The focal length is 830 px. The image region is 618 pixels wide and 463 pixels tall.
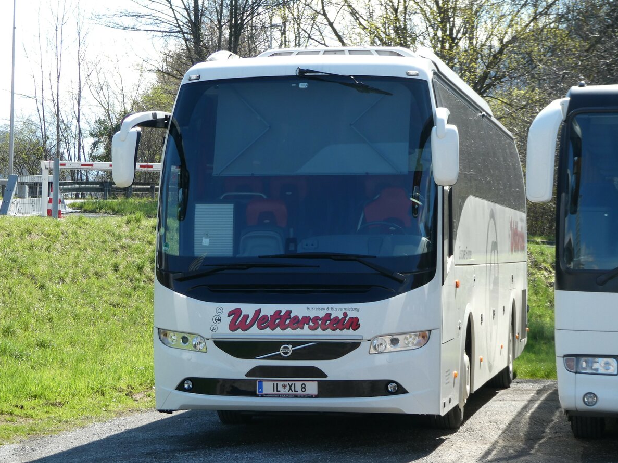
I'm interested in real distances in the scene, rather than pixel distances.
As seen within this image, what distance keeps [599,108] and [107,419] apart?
18.6 ft

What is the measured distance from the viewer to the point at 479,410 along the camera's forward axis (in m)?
9.25

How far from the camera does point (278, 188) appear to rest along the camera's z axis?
22.1ft

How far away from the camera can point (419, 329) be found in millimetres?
6457

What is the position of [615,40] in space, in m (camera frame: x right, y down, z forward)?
(5.39, -3.35, 14.58)

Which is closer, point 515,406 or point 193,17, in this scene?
point 515,406

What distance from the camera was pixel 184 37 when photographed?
2776 centimetres

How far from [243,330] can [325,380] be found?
0.75 meters

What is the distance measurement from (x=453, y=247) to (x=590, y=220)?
1.30 metres

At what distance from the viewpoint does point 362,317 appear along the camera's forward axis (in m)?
6.38

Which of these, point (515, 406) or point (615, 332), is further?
point (515, 406)

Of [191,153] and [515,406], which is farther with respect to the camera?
[515,406]

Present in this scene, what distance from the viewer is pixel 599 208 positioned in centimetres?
628

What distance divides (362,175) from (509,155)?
6456 millimetres

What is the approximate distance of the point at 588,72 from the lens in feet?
49.4

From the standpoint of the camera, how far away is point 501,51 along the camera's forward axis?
21.2m

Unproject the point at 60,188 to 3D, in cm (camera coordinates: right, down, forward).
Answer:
(-692, -120, 2309)

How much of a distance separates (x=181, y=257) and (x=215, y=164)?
0.82 meters

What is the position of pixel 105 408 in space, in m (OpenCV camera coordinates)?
(-2.26, 1.97, 9.23)

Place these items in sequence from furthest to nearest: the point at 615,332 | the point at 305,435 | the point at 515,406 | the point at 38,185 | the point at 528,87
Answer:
the point at 38,185
the point at 528,87
the point at 515,406
the point at 305,435
the point at 615,332

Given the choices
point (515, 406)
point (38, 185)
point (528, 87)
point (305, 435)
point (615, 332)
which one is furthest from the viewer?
point (38, 185)

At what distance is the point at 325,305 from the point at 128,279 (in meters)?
11.5

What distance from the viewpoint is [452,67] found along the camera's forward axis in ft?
68.3
